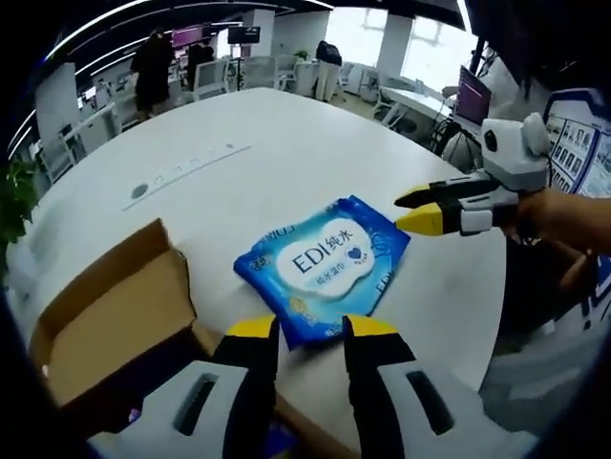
> Give the depth of the spot at pixel column 357, row 313 relative to the camera. A rough figure will do. Tell me briefly.
7in or so.
> depth of the spot at pixel column 151, row 229
A rough figure will do. Tell me briefly.
Around 7in.
> Tell me which of the spot at pixel column 283, row 66 and the spot at pixel column 291, row 268 sits nearer to the lens. Answer in a sentence.
It looks like the spot at pixel column 291, row 268 is nearer.
> how far between the spot at pixel column 291, row 268 and the spot at pixel column 382, row 281
A rough figure will do. Tell me briefly.
About 4in.
> How far would I have to move to get from the spot at pixel column 449, row 316 to the spot at pixel column 357, row 313 in a straight line? A rough figure will do. Answer in a sentence.
My estimate is 5in.
> Distance of the spot at pixel column 449, row 316 from the lens? A rough figure will do. Tell me briefly.
Roughly 8in.
> Which is the more faraway one, the spot at pixel column 382, row 281 or the spot at pixel column 198, row 151? Answer in a sentence.
The spot at pixel column 198, row 151 is further away.
